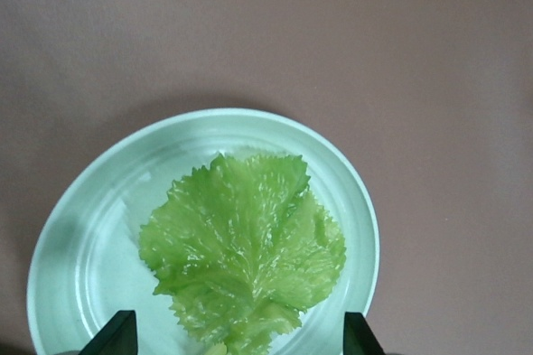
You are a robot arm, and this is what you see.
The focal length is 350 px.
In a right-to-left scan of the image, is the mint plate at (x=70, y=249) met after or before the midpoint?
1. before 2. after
2. after

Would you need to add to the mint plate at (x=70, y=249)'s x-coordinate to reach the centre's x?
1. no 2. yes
2. yes

